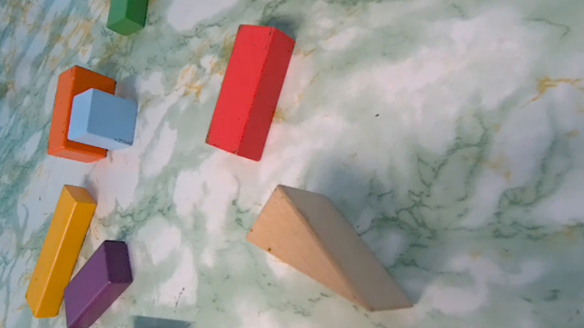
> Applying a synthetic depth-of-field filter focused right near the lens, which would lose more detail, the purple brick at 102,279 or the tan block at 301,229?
the purple brick
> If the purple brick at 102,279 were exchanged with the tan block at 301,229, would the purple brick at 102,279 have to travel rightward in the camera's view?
yes
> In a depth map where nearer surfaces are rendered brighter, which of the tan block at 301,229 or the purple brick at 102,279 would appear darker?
the purple brick
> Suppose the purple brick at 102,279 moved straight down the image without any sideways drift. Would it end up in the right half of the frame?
no
